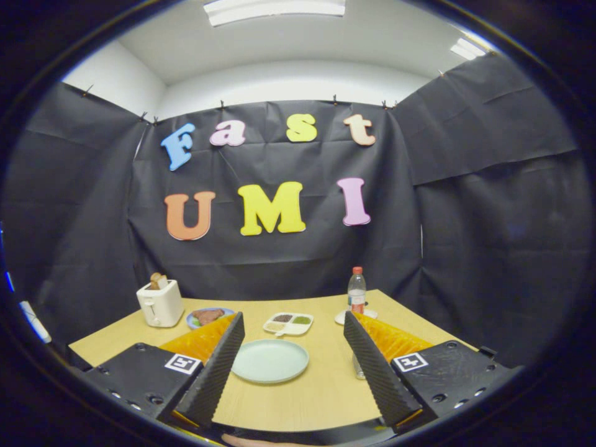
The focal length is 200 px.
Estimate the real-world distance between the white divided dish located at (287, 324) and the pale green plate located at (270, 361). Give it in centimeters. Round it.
22 centimeters
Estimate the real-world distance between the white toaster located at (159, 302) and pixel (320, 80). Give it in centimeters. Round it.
180 centimeters
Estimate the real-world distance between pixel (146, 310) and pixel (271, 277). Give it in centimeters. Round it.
68 centimeters
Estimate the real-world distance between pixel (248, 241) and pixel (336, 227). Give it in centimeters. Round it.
49 centimeters
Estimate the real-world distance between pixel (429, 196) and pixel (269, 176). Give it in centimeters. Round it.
94 centimeters
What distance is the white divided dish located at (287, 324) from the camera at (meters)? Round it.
0.62 meters
